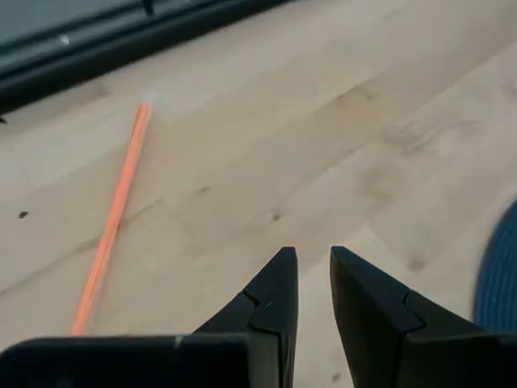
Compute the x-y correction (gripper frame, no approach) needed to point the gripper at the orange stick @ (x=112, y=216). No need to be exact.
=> left 12 cm, down 3 cm
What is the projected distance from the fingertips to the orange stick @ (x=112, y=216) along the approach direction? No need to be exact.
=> 11 cm
